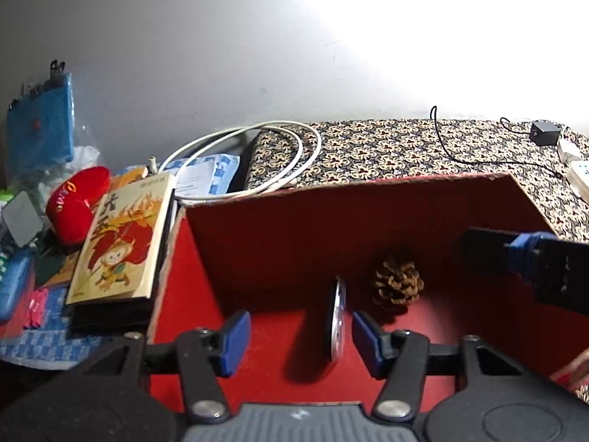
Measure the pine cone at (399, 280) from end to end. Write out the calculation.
Real size ≈ 4.9 cm
Edges: (378, 305), (414, 264)
Apparent size = √((414 - 378)² + (305 - 264)²) = 55 px
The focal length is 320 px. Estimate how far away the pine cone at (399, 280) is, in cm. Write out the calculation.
Distance = focal length · real size / apparent size = 320 · 4.9 / 55 = 28.5 cm
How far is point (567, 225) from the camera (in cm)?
33.7
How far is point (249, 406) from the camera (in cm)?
6.1
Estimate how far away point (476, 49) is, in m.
0.449
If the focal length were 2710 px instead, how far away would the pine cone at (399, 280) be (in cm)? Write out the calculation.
Distance = focal length · real size / apparent size = 2710 · 4.9 / 55 = 241.4 cm
